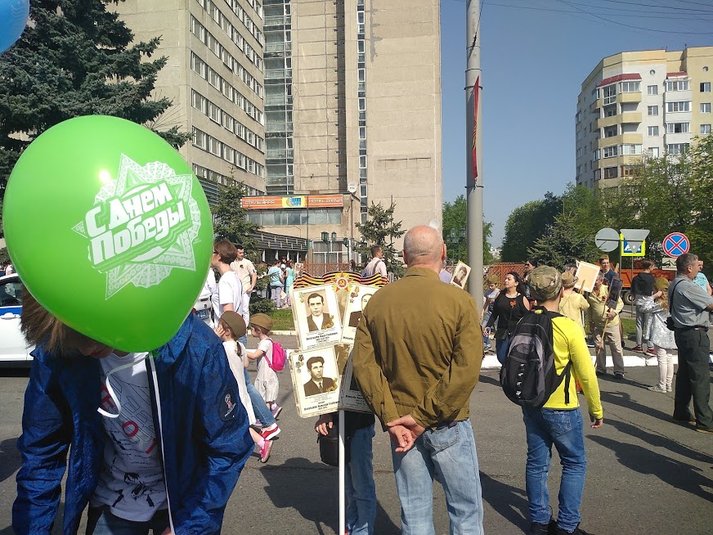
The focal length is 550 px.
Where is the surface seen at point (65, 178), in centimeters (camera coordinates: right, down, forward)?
(-77, -23, 146)

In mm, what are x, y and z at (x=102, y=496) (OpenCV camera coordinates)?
(-925, 833, 2020)

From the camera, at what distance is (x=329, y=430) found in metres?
3.65

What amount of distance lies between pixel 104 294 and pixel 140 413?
587 millimetres

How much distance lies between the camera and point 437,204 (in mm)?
73875

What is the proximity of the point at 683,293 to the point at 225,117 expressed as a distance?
5607cm

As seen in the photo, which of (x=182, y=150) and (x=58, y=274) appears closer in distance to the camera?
(x=58, y=274)

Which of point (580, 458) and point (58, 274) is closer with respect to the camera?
point (58, 274)

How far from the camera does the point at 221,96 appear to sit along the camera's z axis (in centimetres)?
5584

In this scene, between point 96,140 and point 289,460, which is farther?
point 289,460

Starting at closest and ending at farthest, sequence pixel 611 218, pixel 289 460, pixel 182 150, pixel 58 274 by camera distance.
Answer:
1. pixel 58 274
2. pixel 289 460
3. pixel 182 150
4. pixel 611 218

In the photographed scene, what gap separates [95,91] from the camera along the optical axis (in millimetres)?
15453

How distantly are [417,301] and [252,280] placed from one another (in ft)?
33.2

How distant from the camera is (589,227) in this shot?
6200cm

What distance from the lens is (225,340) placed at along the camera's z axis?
17.1 ft

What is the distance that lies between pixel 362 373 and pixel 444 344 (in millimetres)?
473

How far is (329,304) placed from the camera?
366cm

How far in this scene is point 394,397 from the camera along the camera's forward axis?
115 inches

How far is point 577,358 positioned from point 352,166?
74.4 metres

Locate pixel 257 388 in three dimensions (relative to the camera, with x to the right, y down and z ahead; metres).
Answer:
(-1.12, 1.38, 6.29)

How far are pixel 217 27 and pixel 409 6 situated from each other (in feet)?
100

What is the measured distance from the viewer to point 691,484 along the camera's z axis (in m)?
4.91

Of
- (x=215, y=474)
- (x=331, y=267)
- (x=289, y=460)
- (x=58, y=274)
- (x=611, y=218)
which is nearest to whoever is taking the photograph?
(x=58, y=274)
